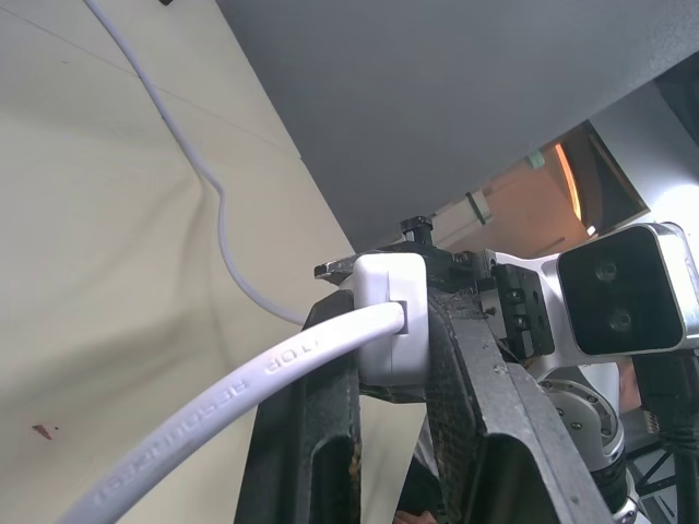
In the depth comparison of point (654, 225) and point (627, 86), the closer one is point (654, 225).
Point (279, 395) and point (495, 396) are three centimetres apart.
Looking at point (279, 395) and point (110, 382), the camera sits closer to point (279, 395).
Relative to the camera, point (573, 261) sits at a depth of sixteen centimetres.
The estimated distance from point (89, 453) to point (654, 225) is twenty-one centimetres.
